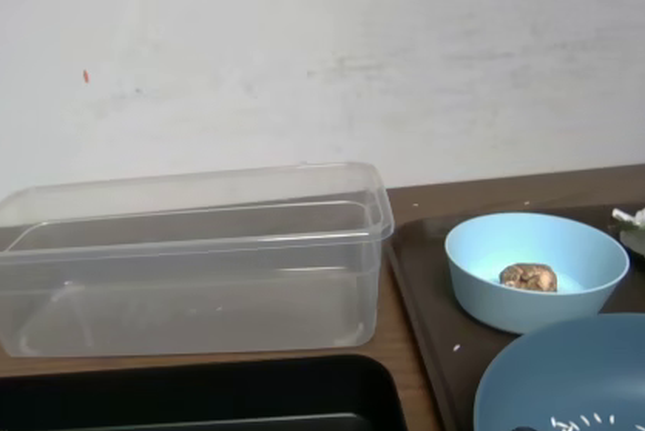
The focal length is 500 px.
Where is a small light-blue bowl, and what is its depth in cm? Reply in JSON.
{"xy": [499, 240], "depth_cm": 40.7}
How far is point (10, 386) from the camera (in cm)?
30.7
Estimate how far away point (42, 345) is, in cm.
38.7
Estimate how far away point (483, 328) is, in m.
0.362
